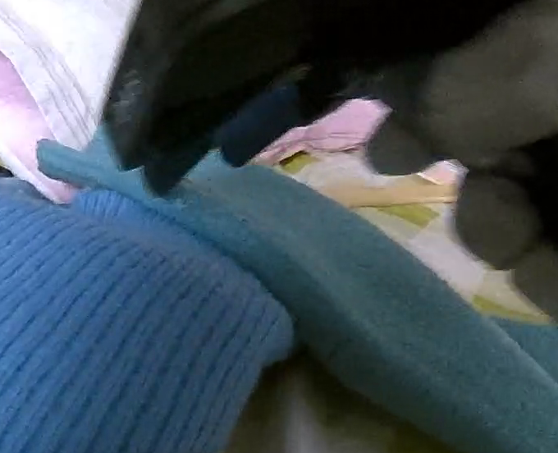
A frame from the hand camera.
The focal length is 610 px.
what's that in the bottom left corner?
It's a blue ribbed knit fabric, probably part of a garment.
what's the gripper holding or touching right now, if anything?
Possibly the teal cloth; contact isn't clear
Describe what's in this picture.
A blurry close-up of a dark gripper over a pile of fabric, with blue ribbed knit and teal fleece-like cloth in front and pink, white and patterned cloth behind.
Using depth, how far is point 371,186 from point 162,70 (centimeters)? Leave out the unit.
37.6
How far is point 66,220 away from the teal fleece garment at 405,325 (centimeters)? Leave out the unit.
12.7
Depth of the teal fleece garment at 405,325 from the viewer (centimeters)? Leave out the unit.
22.4
